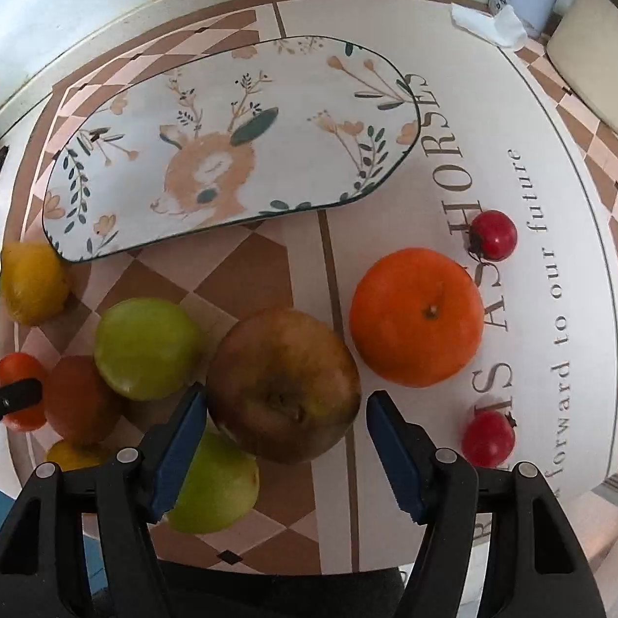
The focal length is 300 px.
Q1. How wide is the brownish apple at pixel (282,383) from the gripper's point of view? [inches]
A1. Just about 2.3 inches.

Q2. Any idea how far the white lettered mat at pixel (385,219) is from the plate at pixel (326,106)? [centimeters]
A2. About 8.8 centimeters apart.

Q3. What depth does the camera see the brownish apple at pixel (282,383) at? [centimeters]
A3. Roughly 9.8 centimeters from the viewpoint.

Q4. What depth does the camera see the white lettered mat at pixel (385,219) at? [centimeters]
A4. The white lettered mat at pixel (385,219) sits about 15.9 centimeters away.

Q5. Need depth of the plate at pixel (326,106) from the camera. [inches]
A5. Maybe 6.4 inches.

